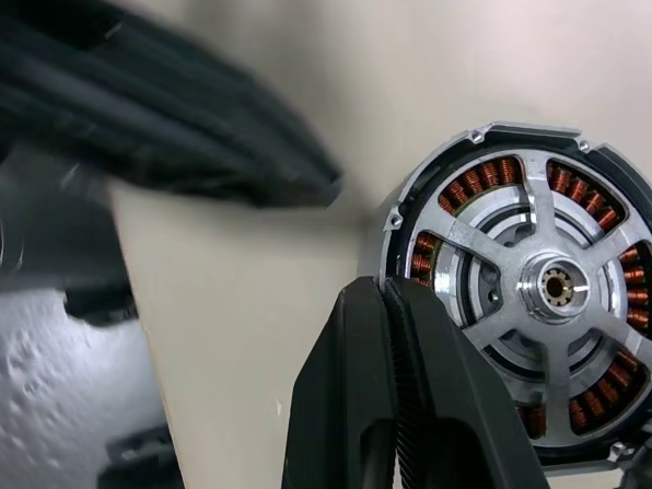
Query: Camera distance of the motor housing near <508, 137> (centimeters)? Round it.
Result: 12 cm.
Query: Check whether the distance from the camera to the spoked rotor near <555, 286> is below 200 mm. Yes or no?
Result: Yes.
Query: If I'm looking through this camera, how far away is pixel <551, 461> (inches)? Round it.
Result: 4 in.
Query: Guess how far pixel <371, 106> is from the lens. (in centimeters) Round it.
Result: 14 cm.
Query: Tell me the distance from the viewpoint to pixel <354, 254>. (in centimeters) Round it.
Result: 13 cm.
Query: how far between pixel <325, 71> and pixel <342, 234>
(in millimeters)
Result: 55 mm.
